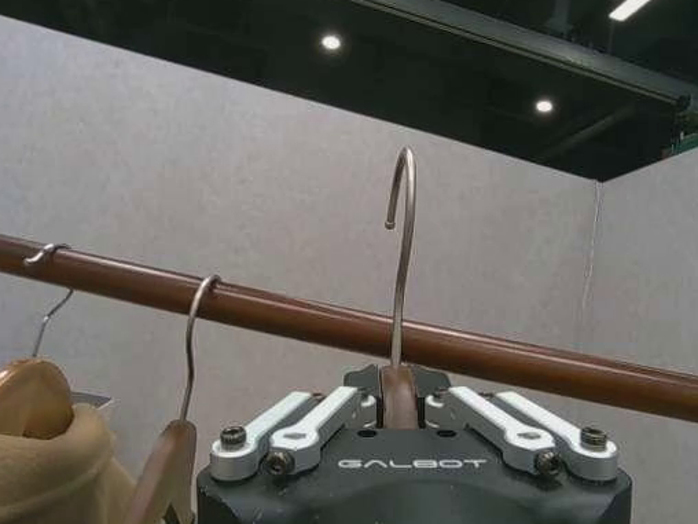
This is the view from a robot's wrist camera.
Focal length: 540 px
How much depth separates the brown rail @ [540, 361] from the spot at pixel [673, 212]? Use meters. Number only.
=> 1.11
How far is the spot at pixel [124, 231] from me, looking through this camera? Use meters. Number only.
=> 1.85
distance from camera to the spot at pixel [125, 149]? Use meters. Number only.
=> 1.82
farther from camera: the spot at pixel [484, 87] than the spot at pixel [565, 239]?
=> Yes
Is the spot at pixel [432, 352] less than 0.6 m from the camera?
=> Yes
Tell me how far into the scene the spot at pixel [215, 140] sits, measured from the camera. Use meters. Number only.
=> 1.87
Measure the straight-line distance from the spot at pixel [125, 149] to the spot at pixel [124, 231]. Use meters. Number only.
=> 0.28
